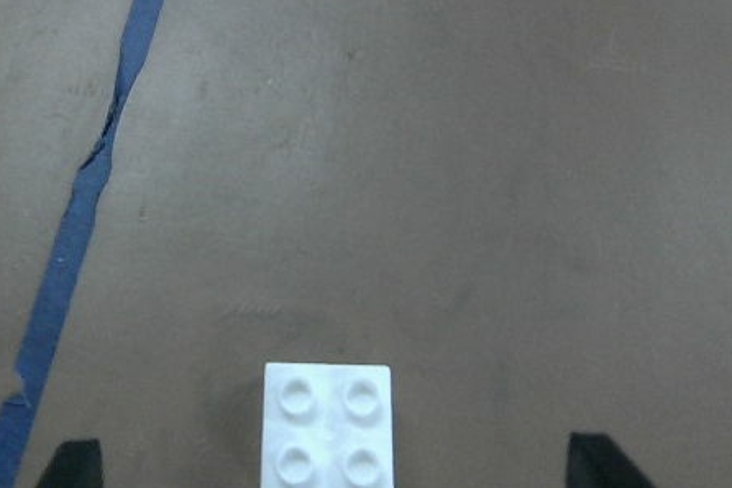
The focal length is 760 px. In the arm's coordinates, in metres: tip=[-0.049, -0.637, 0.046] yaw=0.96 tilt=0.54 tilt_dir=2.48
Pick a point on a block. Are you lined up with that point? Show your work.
Block: pixel (327, 411)
Where the gripper would land: (322, 465)
Error right in the picture ~ 0.002 m
Error up in the picture ~ 0.013 m
Picture right, in the arm's axes = (cos(yaw), sin(yaw)) = (cos(0.96), sin(0.96)) = (0.574, 0.819)
Picture up, in the arm's axes = (-sin(yaw), cos(yaw)) = (-0.819, 0.574)
Move = error right * picture right + error up * picture up = 0.002 * (0.574, 0.819) + 0.013 * (-0.819, 0.574) = (-0.009, 0.009) m
Goal = tip + move = (-0.049, -0.637) + (-0.009, 0.009) = (-0.058, -0.628) m
Distance to move = sqrt((-0.009)**2 + 0.009**2) = 0.013 m
Lined up (within 0.02 m)? 0.013 < 0.02, so yes
